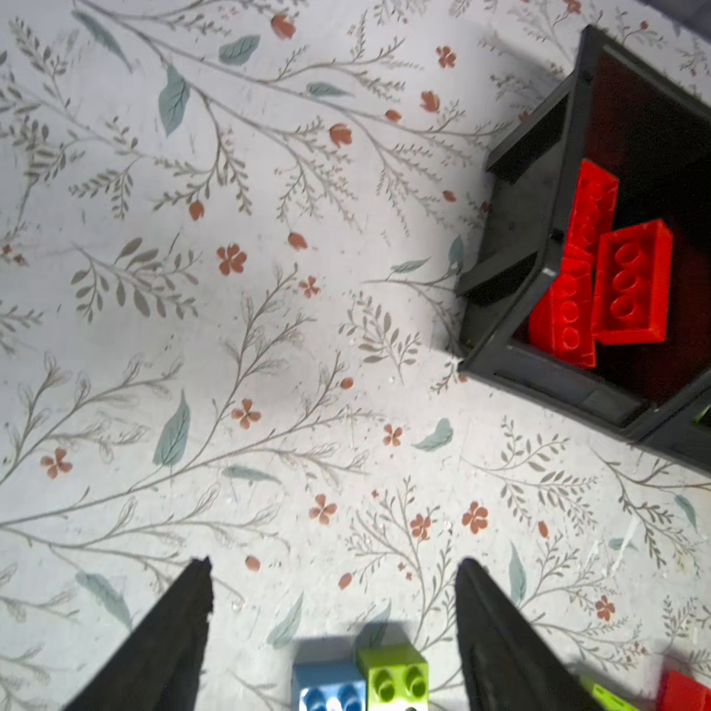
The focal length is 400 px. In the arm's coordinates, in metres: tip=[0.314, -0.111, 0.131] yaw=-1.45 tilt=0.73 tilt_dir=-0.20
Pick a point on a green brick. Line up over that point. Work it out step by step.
Green brick: pixel (396, 668)
Spot straight below the gripper: (267, 510)
Gap right in the image ≈ 0.061 m
Gap up in the image ≈ -0.067 m
Image right, in the arm's axes = (cos(yaw), sin(yaw)) = (cos(-1.45), sin(-1.45)) = (0.121, -0.993)
Image up, in the arm's axes = (-sin(yaw), cos(yaw)) = (0.993, 0.121)
Move = gap right × image right + gap up × image up = 0.061 × (0.121, -0.993) + (-0.067) × (0.993, 0.121) = (-0.059, -0.069) m
Target = tip + move = (0.314, -0.111) + (-0.059, -0.069) = (0.255, -0.180) m
Length of the move = √((-0.059)² + (-0.069)²) = 0.091 m
Lined up before moving (within 0.02 m)? 0.091 ≥ 0.02, so no
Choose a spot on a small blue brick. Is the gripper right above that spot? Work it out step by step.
Small blue brick: pixel (328, 687)
Spot straight below the gripper: (267, 510)
Gap right in the image ≈ 0.028 m
Gap up in the image ≈ -0.070 m
Image right, in the arm's axes = (cos(yaw), sin(yaw)) = (cos(-1.45), sin(-1.45)) = (0.121, -0.993)
Image up, in the arm's axes = (-sin(yaw), cos(yaw)) = (0.993, 0.121)
Move = gap right × image right + gap up × image up = 0.028 × (0.121, -0.993) + (-0.070) × (0.993, 0.121) = (-0.066, -0.036) m
Target = tip + move = (0.314, -0.111) + (-0.066, -0.036) = (0.248, -0.147) m
Length of the move = √((-0.066)² + (-0.036)²) = 0.075 m
Lined up (within 0.02 m)? 0.075 ≥ 0.02, so no
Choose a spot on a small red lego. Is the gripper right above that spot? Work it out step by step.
Small red lego: pixel (633, 270)
Spot straight below the gripper: (267, 510)
Gap right in the image ≈ 0.204 m
Gap up in the image ≈ 0.124 m
Image right, in the arm's axes = (cos(yaw), sin(yaw)) = (cos(-1.45), sin(-1.45)) = (0.121, -0.993)
Image up, in the arm's axes = (-sin(yaw), cos(yaw)) = (0.993, 0.121)
Move = gap right × image right + gap up × image up = 0.204 × (0.121, -0.993) + 0.124 × (0.993, 0.121) = (0.148, -0.188) m
Target = tip + move = (0.314, -0.111) + (0.148, -0.188) = (0.462, -0.299) m
Length of the move = √(0.148² + (-0.188)²) = 0.239 m
Lined up (within 0.02 m)? 0.239 ≥ 0.02, so no
